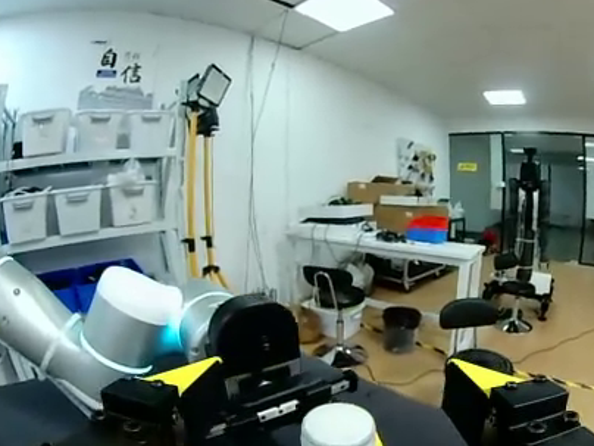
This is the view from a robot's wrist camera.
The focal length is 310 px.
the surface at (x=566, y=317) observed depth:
6.0 feet
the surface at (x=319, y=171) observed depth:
9.7 feet
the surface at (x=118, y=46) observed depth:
5.6 feet
